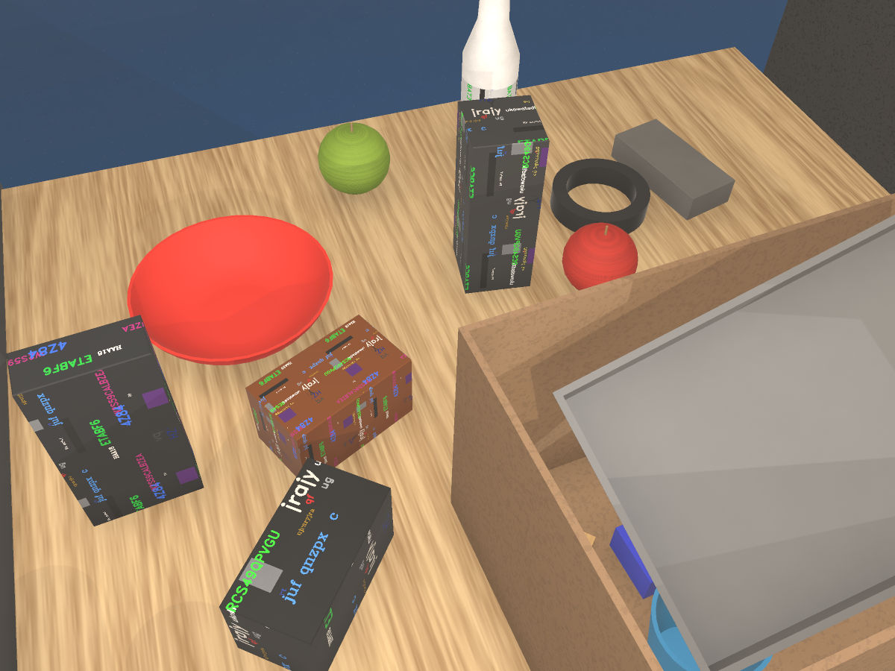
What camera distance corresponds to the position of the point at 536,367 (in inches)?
23.31

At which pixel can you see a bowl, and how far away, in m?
(231,289), 0.844 m

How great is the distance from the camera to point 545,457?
69.8 cm

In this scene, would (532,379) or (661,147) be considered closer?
(532,379)

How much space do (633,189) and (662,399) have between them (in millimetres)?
426

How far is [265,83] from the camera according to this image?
2383mm

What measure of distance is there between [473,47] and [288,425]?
44.3cm

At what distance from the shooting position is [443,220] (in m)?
0.922

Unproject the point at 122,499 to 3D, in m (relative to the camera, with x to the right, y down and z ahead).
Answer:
(-0.256, 0.129, 0.668)

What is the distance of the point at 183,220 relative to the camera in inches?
36.01

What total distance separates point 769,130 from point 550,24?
5.686ft

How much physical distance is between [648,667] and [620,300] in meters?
0.251

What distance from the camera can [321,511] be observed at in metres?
0.608

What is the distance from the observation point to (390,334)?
816mm

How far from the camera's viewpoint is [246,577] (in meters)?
0.574

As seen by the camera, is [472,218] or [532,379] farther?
[472,218]

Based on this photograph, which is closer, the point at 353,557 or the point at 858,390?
the point at 858,390

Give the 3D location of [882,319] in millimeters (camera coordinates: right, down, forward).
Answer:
(281, -10, 548)
